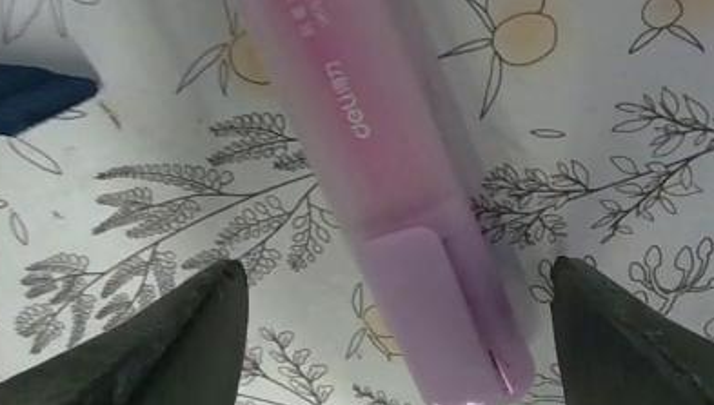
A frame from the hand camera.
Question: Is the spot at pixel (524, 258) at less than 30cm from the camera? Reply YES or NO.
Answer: YES

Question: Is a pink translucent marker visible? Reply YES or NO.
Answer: YES

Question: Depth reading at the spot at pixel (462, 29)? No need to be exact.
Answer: Approx. 13cm

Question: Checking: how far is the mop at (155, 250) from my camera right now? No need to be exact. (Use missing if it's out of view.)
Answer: missing

